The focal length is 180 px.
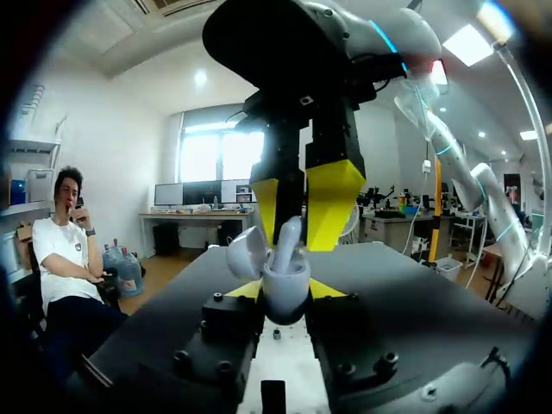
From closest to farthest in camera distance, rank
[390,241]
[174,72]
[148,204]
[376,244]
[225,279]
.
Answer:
1. [225,279]
2. [376,244]
3. [390,241]
4. [174,72]
5. [148,204]

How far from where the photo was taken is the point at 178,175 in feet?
9.09

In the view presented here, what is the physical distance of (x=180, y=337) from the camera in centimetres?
18.2

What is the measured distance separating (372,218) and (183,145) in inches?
125.18

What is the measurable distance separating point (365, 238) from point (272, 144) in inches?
73.78

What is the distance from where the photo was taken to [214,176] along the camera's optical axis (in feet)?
9.30

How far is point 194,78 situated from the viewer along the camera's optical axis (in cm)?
174.8

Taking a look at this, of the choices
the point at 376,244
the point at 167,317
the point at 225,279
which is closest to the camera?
the point at 167,317

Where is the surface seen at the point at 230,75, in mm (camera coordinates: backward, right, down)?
(-1846, -711, -1808)

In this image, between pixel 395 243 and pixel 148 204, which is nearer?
pixel 395 243

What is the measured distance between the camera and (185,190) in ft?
7.87

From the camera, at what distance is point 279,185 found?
105mm

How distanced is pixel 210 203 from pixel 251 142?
1.24m

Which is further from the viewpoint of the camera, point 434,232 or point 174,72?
point 174,72

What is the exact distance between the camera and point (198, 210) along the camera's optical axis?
7.136 feet

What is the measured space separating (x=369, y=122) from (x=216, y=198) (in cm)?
279.7

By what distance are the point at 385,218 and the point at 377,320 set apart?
141.3cm

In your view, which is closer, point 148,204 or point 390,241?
point 390,241

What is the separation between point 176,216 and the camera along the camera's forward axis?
2.04 meters

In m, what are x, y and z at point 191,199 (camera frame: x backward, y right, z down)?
(-2.399, -1.355, -0.167)

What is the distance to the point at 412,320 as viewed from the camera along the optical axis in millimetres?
198

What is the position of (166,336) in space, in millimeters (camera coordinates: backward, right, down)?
(-174, -171, 183)

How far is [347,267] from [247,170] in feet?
8.65
